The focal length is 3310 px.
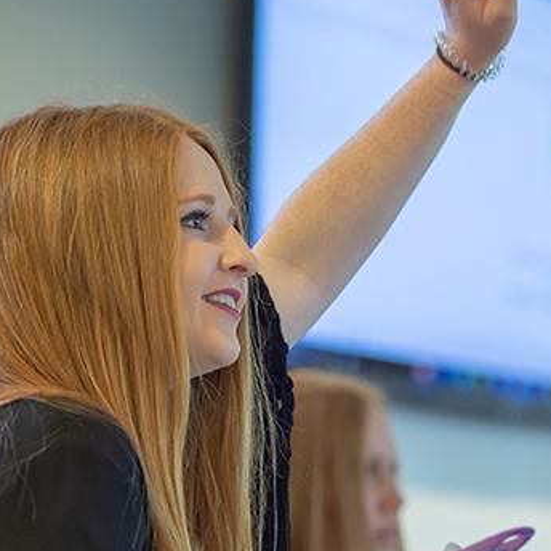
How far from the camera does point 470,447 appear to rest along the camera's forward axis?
6.30 meters

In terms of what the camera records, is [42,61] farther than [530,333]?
No

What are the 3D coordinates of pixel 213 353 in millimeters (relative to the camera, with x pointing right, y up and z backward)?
(-44, -55, -2349)

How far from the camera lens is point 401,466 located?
6052mm

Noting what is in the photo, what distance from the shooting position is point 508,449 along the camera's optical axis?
641 centimetres

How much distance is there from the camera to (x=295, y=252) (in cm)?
296

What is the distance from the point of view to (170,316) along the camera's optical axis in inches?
89.4

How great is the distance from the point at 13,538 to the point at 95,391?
219 millimetres

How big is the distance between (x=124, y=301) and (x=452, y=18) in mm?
779

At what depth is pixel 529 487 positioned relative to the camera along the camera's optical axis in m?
6.46

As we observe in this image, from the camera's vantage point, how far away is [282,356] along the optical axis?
278cm

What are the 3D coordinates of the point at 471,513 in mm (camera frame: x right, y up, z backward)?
(372, -452, -6270)

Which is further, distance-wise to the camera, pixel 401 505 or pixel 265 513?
pixel 401 505

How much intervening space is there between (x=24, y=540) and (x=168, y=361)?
28 cm

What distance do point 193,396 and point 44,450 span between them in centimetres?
47

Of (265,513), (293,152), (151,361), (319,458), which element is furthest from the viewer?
(293,152)

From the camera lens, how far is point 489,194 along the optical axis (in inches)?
249

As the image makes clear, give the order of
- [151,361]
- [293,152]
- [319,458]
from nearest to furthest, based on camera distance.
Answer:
[151,361] < [319,458] < [293,152]

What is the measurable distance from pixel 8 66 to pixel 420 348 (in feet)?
3.91

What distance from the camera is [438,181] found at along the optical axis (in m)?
6.17

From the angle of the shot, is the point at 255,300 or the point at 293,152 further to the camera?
the point at 293,152

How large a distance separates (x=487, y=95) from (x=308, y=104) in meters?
0.65

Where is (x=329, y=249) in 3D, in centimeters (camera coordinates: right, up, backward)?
(5, 2, -298)
